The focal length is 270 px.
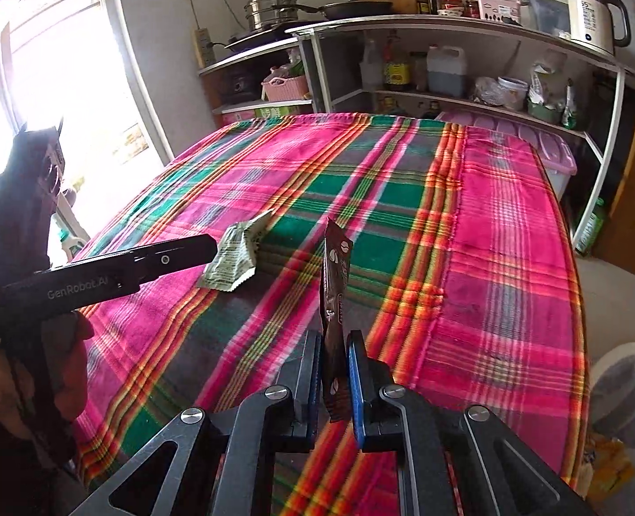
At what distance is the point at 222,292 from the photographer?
193 mm

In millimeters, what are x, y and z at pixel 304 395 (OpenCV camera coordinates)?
(-4, 42, 77)

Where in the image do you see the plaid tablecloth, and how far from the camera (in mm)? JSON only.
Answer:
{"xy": [502, 248], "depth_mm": 167}

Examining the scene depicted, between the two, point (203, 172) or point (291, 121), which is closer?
point (203, 172)

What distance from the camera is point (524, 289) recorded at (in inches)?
5.54

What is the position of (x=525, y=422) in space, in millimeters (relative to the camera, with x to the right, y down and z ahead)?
(103, 81, 87)

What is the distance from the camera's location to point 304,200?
0.841ft

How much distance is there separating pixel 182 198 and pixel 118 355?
8.69 inches

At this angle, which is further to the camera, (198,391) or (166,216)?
(166,216)

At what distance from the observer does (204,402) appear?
134 millimetres

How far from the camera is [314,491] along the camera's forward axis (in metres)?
0.09

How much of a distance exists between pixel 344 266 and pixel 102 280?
0.11m

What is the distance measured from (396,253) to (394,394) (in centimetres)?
12.6

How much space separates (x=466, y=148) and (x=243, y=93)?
4.181 feet

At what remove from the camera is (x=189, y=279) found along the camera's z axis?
21.2cm

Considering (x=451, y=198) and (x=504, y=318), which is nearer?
(x=504, y=318)

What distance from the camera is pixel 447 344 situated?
131 mm

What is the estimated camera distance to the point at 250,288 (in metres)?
0.19

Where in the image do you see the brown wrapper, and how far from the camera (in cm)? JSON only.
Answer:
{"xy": [334, 293], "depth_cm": 11.3}
